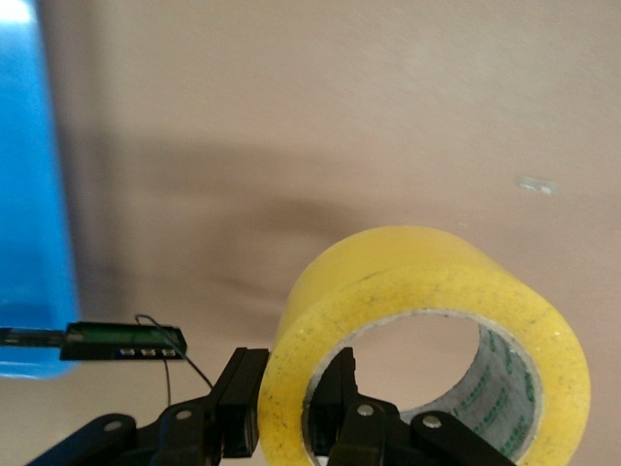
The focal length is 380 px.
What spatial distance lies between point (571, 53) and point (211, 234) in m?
0.275

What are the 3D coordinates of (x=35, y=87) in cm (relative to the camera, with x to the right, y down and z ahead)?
(-16.6, -8.9, 22.3)

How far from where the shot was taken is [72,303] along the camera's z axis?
0.903 ft

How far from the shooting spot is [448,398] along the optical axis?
16.5 cm

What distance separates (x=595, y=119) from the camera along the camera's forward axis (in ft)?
0.838

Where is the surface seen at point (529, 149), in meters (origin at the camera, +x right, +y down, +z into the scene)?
(0.152, -0.061, 0.262)

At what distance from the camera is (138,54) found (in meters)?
0.244

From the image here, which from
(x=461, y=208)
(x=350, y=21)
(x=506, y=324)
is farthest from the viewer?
(x=461, y=208)

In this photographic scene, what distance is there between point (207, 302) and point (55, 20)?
0.215 metres

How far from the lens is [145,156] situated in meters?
0.265

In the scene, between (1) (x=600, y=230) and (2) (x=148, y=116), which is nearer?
(2) (x=148, y=116)

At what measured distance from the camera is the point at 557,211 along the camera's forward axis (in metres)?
0.276

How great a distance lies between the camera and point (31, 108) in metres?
0.227

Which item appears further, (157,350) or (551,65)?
(551,65)

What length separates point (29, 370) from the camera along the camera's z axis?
0.934ft

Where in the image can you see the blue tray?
[34,193]

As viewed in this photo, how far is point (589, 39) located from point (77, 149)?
0.351m

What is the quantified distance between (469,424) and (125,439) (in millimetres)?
123

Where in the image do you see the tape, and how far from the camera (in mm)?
(427, 292), 105 mm
